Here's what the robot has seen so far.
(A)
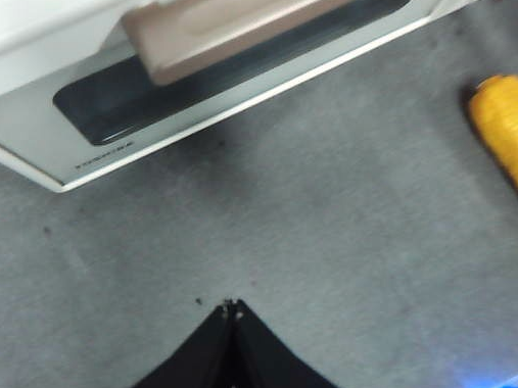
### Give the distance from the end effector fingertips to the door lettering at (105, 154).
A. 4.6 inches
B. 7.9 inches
B

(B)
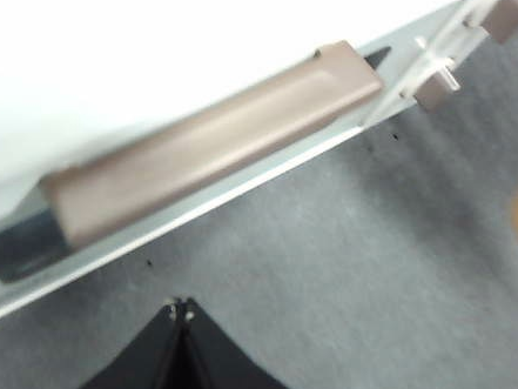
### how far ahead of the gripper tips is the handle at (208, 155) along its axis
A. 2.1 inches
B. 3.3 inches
B

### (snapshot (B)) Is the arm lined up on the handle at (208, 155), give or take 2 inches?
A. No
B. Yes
B

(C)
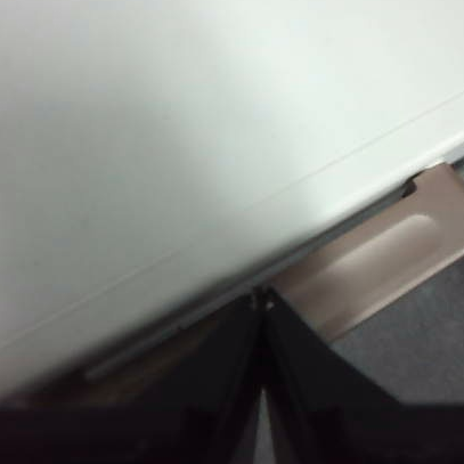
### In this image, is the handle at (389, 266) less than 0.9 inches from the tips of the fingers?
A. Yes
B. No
B

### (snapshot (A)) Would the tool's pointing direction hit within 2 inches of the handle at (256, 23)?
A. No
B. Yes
A

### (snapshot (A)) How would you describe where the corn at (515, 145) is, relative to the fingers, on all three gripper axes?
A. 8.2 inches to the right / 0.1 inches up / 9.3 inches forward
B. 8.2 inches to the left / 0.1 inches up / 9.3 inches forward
A

